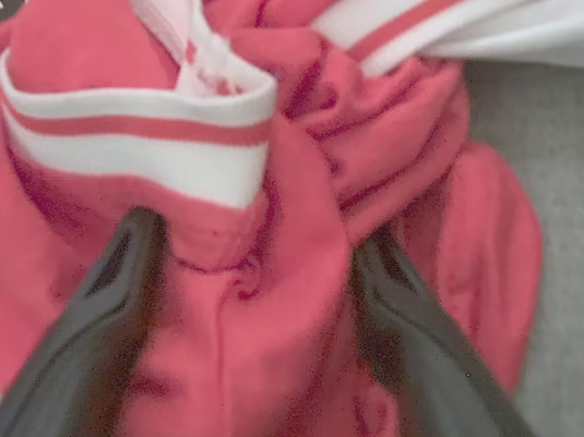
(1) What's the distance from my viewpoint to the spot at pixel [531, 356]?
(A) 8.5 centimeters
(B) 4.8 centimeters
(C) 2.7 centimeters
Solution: (A) 8.5 centimeters
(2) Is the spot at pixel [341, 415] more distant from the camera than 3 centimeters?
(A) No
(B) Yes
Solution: (B) Yes
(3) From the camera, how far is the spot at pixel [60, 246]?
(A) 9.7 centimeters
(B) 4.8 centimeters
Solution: (A) 9.7 centimeters
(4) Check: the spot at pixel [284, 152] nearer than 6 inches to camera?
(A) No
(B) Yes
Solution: (B) Yes
